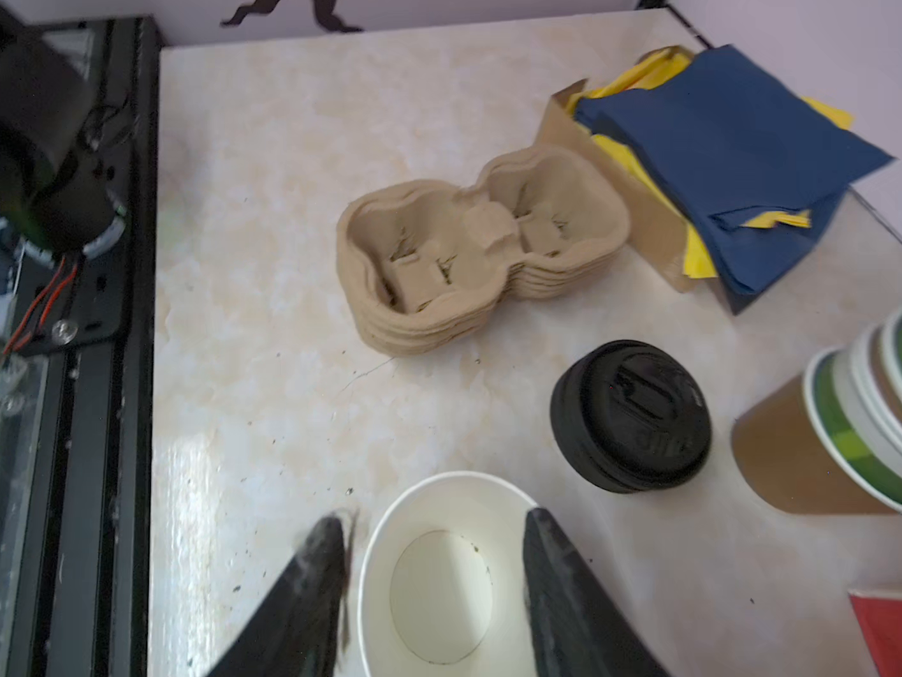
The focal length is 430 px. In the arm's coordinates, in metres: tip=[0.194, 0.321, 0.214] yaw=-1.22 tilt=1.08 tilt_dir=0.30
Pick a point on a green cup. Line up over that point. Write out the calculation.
Green cup: pixel (440, 594)
Spot straight below the gripper: (395, 582)
Offset right in the image ≈ 0.028 m
Offset up in the image ≈ -0.006 m
Image right, in the arm's axes = (cos(yaw), sin(yaw)) = (cos(-1.22), sin(-1.22)) = (0.344, -0.939)
Image up, in the arm's axes = (-sin(yaw), cos(yaw)) = (0.939, 0.344)
Move = offset right × image right + offset up × image up = 0.028 × (0.344, -0.939) + (-0.006) × (0.939, 0.344) = (0.004, -0.028) m
Target = tip + move = (0.194, 0.321) + (0.004, -0.028) = (0.198, 0.293) m
Distance to move = √(0.004² + (-0.028)²) = 0.028 m
Lined up already (within 0.02 m)? 0.028 ≥ 0.02, so no
